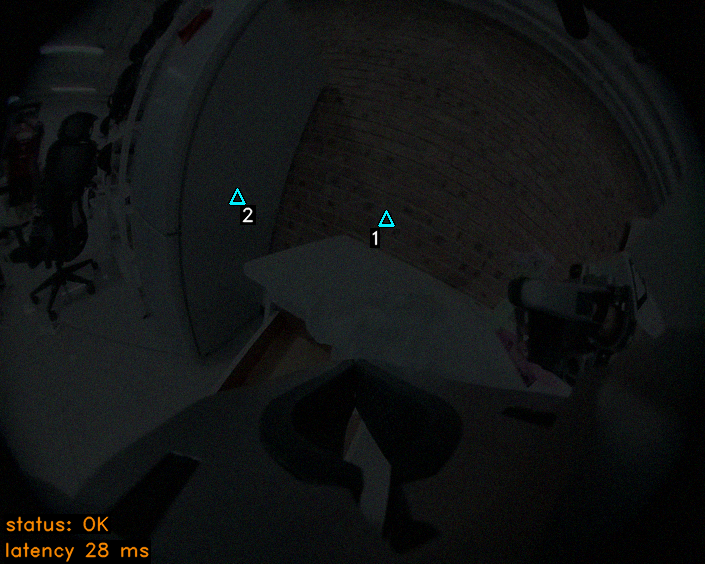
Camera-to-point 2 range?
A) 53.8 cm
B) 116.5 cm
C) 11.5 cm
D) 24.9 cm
A
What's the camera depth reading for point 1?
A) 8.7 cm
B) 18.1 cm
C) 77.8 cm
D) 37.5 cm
C
